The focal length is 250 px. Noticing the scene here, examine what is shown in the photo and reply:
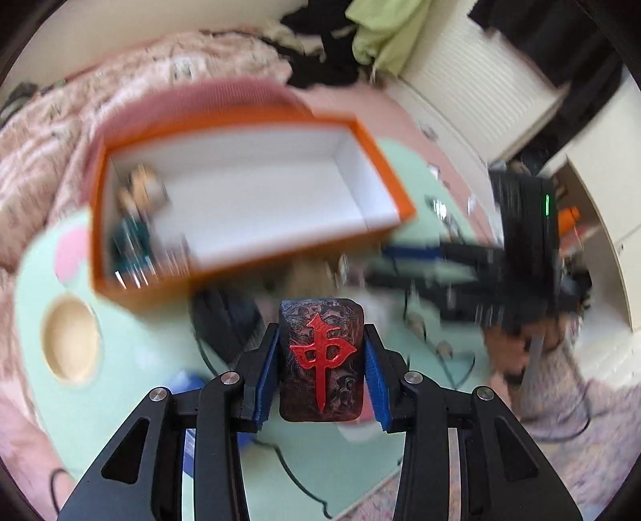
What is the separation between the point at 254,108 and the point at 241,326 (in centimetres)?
23.4

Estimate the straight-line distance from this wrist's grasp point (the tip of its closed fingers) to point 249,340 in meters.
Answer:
0.04

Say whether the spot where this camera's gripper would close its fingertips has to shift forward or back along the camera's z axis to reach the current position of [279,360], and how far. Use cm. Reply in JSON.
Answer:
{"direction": "back", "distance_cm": 2.9}

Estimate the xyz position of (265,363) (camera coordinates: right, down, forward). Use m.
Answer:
(-0.020, 0.035, 0.086)

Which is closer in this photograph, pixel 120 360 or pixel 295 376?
pixel 295 376

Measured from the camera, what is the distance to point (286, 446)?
0.15 m

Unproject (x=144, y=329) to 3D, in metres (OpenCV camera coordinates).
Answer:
(-0.138, 0.047, 0.155)

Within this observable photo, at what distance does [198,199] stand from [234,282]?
9.1 centimetres

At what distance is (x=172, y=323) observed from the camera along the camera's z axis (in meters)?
0.17

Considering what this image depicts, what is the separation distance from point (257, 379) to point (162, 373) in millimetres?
127

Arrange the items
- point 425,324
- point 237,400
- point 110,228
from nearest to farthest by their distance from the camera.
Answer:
point 237,400
point 110,228
point 425,324

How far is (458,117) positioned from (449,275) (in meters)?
0.81

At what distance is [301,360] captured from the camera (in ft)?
0.33

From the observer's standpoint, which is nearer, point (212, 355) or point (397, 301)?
point (212, 355)

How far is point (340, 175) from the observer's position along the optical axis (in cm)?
26.3

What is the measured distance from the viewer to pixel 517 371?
0.16 m

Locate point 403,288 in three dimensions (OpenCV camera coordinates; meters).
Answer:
(0.060, 0.014, 0.168)

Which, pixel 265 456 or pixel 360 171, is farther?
pixel 360 171

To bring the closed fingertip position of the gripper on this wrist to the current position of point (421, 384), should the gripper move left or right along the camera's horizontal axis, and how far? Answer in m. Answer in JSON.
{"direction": "right", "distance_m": 0.035}

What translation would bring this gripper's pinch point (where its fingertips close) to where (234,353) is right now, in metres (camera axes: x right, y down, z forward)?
(-0.049, 0.015, 0.002)

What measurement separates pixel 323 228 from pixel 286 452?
7.84 inches

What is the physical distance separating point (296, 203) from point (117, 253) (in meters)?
0.16

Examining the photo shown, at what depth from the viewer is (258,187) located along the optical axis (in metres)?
0.22

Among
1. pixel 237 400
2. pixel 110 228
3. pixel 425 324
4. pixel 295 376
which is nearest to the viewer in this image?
pixel 237 400

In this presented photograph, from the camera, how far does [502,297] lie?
0.13m

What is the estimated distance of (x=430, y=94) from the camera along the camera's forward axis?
742 millimetres

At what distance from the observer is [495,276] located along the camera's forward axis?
14.9cm
